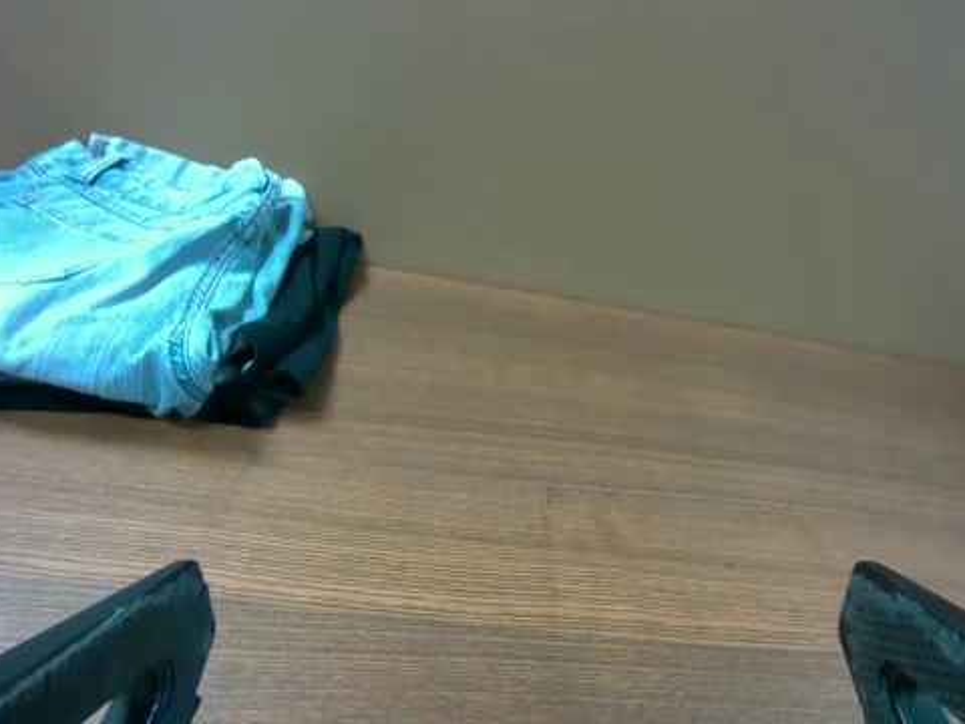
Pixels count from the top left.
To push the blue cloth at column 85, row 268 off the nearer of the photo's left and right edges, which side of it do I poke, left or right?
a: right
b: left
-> a
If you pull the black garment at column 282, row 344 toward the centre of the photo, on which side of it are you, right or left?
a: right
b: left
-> a
